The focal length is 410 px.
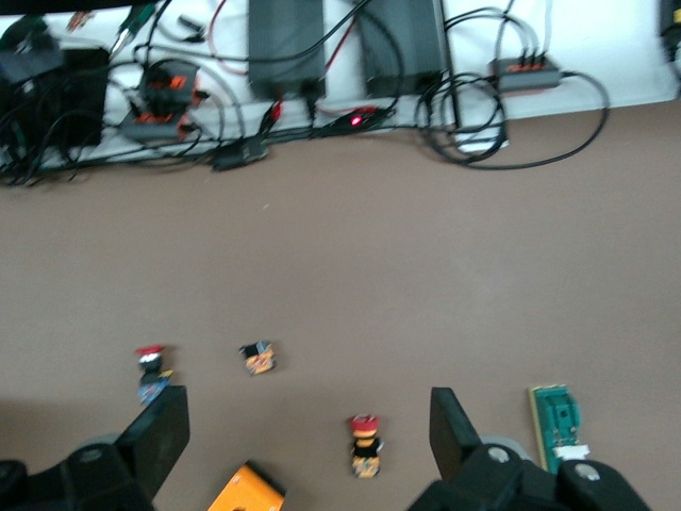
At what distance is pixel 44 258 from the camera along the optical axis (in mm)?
641

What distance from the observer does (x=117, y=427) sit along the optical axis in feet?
1.948

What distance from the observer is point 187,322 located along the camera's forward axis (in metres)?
0.614

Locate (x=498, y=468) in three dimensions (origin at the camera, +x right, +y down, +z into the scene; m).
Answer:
(0.038, 0.051, 0.100)

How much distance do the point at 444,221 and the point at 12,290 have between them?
0.674m

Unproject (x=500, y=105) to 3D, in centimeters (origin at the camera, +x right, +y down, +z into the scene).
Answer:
(24.3, -23.8, 63.4)

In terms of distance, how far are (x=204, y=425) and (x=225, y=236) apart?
0.277m

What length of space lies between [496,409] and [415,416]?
0.372 feet

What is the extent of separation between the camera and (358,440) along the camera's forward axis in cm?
55.7

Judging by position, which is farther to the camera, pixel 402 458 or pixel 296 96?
pixel 296 96

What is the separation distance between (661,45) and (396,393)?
69.3cm

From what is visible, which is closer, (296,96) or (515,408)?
(515,408)

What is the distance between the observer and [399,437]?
1.884ft

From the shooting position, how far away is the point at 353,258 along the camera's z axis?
2.026ft

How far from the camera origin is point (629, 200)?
613 millimetres

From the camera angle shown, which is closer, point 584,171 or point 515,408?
point 515,408

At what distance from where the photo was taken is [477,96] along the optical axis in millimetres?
645

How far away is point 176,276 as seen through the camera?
626 mm

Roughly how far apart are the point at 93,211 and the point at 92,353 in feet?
0.728

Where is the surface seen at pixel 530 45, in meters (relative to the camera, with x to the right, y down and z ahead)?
(0.301, -0.347, 0.659)

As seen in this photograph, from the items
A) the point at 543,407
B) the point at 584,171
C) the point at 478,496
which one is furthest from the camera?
the point at 584,171

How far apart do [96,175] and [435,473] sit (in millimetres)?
685

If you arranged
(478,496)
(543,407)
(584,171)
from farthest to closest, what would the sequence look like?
(584,171), (543,407), (478,496)
